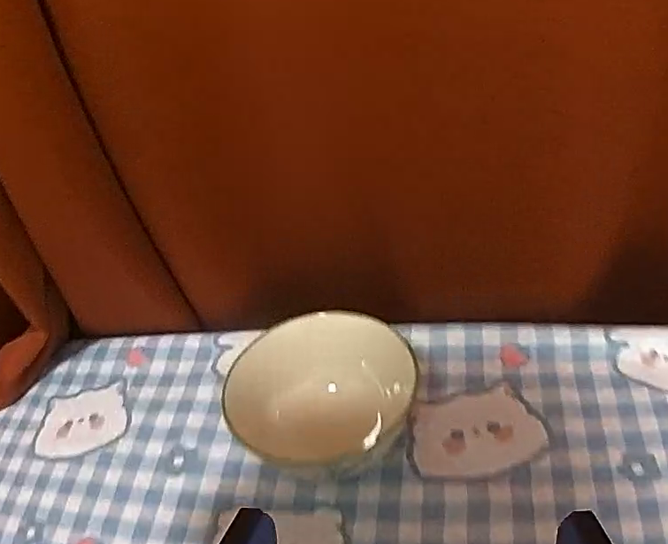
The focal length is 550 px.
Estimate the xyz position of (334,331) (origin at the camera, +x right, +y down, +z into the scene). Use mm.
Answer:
(1, 41, 375)

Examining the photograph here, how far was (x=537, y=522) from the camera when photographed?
29.6 centimetres

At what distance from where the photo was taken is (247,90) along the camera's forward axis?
1.122ft

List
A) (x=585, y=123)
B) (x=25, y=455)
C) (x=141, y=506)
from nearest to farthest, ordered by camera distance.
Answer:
1. (x=585, y=123)
2. (x=141, y=506)
3. (x=25, y=455)

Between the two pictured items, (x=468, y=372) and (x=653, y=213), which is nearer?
(x=653, y=213)

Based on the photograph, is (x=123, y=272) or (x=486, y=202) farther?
(x=123, y=272)

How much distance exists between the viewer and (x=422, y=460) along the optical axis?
349 mm

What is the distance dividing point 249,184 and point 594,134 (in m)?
0.240

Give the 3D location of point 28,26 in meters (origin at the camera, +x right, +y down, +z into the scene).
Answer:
(-0.209, -0.175, 0.302)

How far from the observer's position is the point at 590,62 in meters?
0.292

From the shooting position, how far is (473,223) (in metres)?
0.389

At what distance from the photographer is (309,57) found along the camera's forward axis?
323mm

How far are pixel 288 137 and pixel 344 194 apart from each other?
59 millimetres

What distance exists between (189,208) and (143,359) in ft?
0.504

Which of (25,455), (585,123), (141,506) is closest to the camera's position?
(585,123)

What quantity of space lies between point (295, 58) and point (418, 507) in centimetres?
29.4

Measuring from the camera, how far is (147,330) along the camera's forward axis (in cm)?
50.1

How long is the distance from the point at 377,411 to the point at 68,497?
0.253 metres

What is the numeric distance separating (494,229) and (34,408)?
17.07 inches

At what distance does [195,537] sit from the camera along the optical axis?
1.066 feet

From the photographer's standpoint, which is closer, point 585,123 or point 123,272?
point 585,123

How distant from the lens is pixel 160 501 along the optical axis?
35.2 centimetres

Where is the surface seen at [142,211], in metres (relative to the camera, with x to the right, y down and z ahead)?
(-0.151, -0.052, 0.414)
